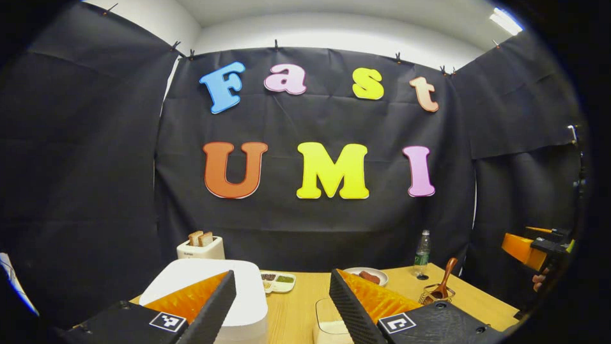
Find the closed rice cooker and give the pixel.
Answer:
(245, 305)

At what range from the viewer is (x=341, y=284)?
11.7cm

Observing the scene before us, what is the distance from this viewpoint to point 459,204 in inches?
31.76

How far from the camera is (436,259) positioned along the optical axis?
0.776 meters

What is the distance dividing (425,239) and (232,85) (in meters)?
1.174

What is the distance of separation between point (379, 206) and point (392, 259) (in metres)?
0.312

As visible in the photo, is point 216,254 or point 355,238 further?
point 355,238

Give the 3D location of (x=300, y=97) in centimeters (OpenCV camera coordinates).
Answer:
(-1.8, -40.7, 92.1)

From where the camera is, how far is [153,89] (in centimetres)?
71.0

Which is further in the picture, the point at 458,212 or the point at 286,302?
the point at 458,212

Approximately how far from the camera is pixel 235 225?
815mm

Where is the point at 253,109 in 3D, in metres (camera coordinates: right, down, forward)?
(-0.242, -0.339, 0.907)

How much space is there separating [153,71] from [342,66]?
3.218 feet

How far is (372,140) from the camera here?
3.005ft

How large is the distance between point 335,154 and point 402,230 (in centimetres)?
52.1

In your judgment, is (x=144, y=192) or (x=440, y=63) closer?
(x=144, y=192)

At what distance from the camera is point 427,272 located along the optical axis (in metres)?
0.635

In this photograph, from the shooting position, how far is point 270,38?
3.203 feet
